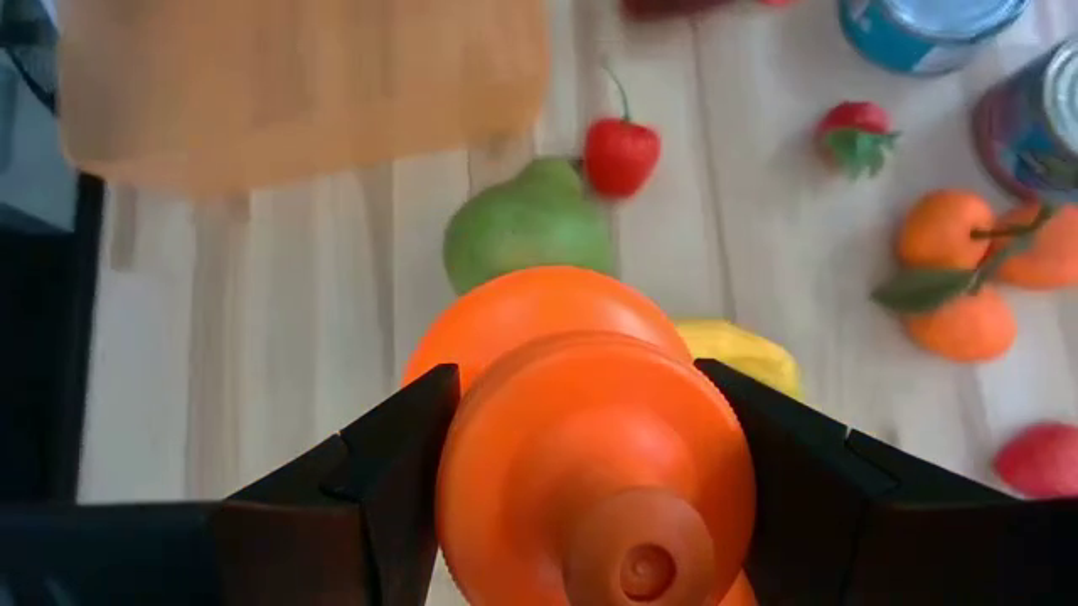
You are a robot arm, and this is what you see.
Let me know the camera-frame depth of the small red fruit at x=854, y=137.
Estimated at 27.8 centimeters.
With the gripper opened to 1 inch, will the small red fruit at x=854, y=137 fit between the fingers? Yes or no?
No
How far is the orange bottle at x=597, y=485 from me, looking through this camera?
Somewhere near 6.8 centimeters.
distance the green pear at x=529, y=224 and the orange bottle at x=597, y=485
About 18.5 centimeters apart.
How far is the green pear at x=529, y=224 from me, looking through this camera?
That's 24.4 centimeters.
